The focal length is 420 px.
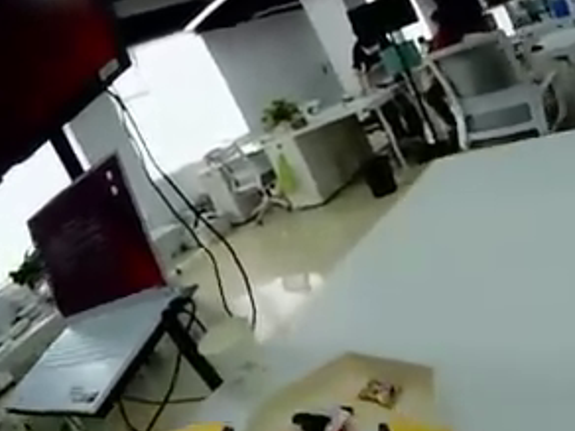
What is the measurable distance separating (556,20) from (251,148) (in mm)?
4356

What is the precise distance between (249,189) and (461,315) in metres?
4.28

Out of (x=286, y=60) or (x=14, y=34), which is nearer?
(x=14, y=34)

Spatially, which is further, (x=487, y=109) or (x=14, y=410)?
(x=487, y=109)

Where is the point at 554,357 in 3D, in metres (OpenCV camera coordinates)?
(0.244, 0.129, 0.308)

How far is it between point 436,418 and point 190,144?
512.1 cm

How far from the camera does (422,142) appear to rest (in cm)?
418.8

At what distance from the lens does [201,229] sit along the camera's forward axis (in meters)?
4.79

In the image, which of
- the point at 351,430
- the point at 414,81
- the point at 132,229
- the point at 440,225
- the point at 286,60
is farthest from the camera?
the point at 286,60

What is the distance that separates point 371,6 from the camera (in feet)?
11.17

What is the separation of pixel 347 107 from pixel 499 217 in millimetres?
3483

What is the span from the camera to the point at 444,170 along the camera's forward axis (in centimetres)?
92.2

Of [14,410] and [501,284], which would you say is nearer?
[501,284]

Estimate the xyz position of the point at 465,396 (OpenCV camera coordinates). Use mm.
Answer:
(161, 165, 328)

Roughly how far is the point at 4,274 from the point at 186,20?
3.84 meters

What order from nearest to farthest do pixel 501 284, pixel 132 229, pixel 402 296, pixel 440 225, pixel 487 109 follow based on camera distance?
pixel 501 284 < pixel 402 296 < pixel 132 229 < pixel 440 225 < pixel 487 109

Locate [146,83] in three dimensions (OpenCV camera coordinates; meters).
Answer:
(-1.767, -1.655, 4.821)

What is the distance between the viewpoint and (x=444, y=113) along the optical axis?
397.1cm

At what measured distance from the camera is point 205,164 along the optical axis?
4.81m

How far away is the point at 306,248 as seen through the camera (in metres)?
3.17

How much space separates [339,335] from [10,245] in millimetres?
4143

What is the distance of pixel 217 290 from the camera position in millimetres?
3217

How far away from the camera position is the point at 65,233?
2.285ft
